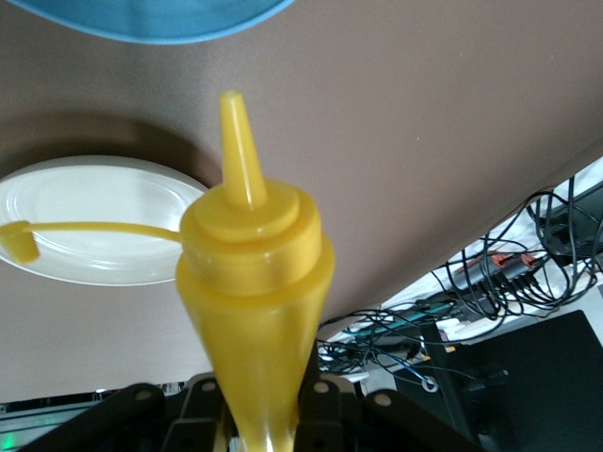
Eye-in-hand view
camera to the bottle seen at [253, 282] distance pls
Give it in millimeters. The bottle seen at [253, 282] sits about 83 mm away.
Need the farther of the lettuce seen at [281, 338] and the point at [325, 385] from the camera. I can't find the lettuce in this picture.
